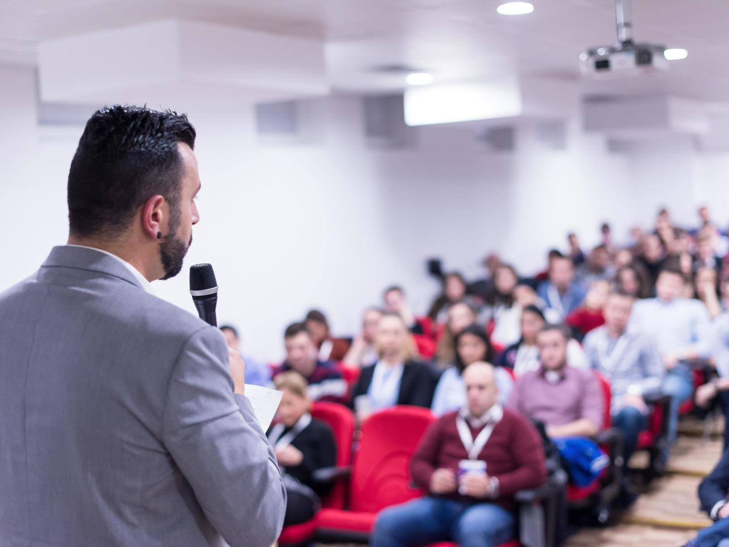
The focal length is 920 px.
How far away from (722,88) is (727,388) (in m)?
4.29

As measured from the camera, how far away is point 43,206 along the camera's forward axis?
592cm

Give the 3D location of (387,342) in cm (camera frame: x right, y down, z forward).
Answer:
(15, 43, 574)

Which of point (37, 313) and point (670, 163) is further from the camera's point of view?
point (670, 163)

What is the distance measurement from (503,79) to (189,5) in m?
3.49

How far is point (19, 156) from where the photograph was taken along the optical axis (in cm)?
588

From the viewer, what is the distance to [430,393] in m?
5.56

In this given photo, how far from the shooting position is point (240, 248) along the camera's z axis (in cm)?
738

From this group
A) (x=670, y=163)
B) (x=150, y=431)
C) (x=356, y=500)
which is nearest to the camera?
(x=150, y=431)

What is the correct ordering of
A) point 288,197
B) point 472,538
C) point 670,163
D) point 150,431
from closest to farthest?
point 150,431
point 472,538
point 288,197
point 670,163

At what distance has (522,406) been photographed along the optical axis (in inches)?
214

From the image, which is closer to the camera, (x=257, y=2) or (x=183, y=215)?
(x=183, y=215)

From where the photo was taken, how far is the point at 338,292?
840cm

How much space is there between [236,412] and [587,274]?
9363 mm

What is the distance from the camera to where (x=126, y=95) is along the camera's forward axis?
4663mm

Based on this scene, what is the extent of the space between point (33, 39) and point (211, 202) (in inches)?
100

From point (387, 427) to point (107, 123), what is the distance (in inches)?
143

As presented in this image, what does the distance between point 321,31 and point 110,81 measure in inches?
46.1

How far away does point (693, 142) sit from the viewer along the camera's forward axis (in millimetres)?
14601

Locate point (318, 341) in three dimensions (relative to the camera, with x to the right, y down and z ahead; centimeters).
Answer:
(-35, 53, 714)

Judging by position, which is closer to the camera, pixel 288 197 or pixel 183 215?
pixel 183 215

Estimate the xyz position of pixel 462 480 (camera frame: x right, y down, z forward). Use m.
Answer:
(0.45, 0.96, 4.24)

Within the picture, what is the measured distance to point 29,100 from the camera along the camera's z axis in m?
5.98
